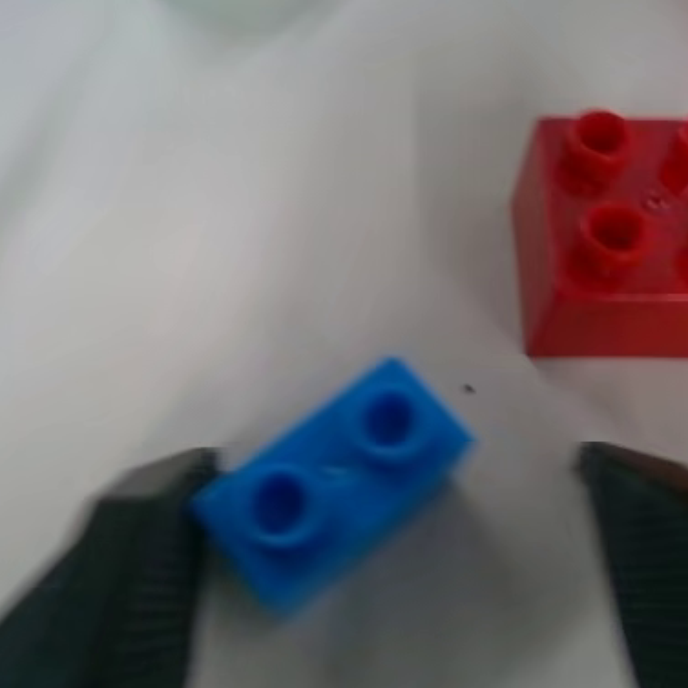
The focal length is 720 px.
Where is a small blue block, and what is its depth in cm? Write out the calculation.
Position in the image: (333, 480)
Edges: (232, 564), (438, 402)
Apparent size = sqrt((438 - 232)**2 + (564 - 402)**2) = 262 px
Real size ~ 3.3 cm
Depth = focal length * real size / apparent size = 720 * 3.3 / 262 = 9.1 cm
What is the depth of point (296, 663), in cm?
9.8
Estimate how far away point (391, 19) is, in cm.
13.9
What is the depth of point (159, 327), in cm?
11.6
